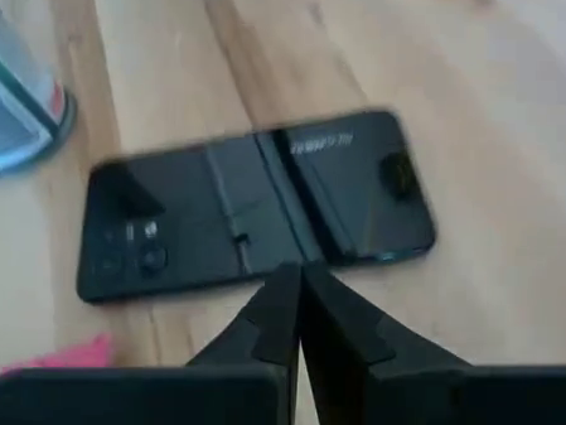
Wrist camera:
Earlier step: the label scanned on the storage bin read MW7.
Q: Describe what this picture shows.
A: A blurry view past a dark gripper shows a flat, glossy black item lying on a light wooden surface, with a pale bluish object and something pink at the left edge.
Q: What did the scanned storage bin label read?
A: The storage bin label read MW7.
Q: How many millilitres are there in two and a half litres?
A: 2500 millilitres
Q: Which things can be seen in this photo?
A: Flat glossy black item, pale bluish object, pink object, dark gripper, tabletop
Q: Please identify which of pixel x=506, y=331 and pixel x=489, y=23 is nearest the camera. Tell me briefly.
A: Of pixel x=506, y=331 and pixel x=489, y=23, the camera is closer to pixel x=506, y=331.
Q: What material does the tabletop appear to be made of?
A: It appears to be made of wood.
